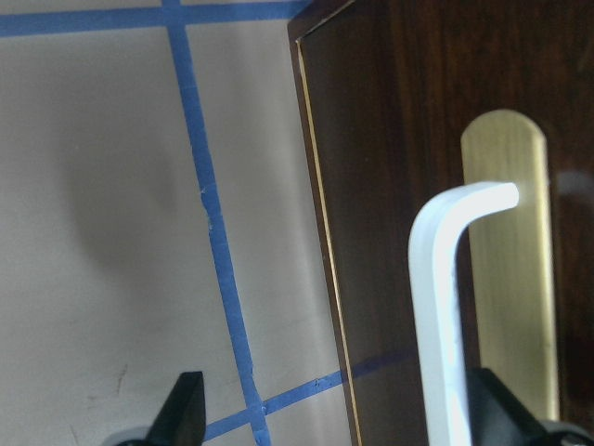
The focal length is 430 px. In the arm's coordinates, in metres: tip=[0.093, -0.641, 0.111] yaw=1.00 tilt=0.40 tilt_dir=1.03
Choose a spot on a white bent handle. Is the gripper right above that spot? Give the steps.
White bent handle: pixel (442, 220)
Spot straight below the gripper: (248, 301)
Offset right in the picture: about 0.014 m
Offset up in the picture: about 0.061 m
Picture right, in the arm's axes = (cos(yaw), sin(yaw)) = (cos(1.00), sin(1.00)) = (0.540, 0.841)
Picture up, in the arm's axes = (-sin(yaw), cos(yaw)) = (-0.841, 0.540)
Move = offset right * picture right + offset up * picture up = 0.014 * (0.540, 0.841) + 0.061 * (-0.841, 0.540) = (-0.044, 0.045) m
Target = tip + move = (0.093, -0.641) + (-0.044, 0.045) = (0.049, -0.596) m
Length of the move = sqrt((-0.044)^2 + 0.045^2) = 0.063 m
Lined up (within 0.02 m)? 0.063 >= 0.02, so no
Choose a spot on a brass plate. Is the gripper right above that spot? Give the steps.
Brass plate: pixel (504, 144)
Spot straight below the gripper: (248, 301)
Offset right in the picture: about 0.039 m
Offset up in the picture: about 0.083 m
Picture right, in the arm's axes = (cos(yaw), sin(yaw)) = (cos(1.00), sin(1.00)) = (0.540, 0.841)
Picture up, in the arm's axes = (-sin(yaw), cos(yaw)) = (-0.841, 0.540)
Move = offset right * picture right + offset up * picture up = 0.039 * (0.540, 0.841) + 0.083 * (-0.841, 0.540) = (-0.049, 0.078) m
Target = tip + move = (0.093, -0.641) + (-0.049, 0.078) = (0.044, -0.563) m
Length of the move = sqrt((-0.049)^2 + 0.078^2) = 0.092 m
Lined up (within 0.02 m)? 0.092 >= 0.02, so no
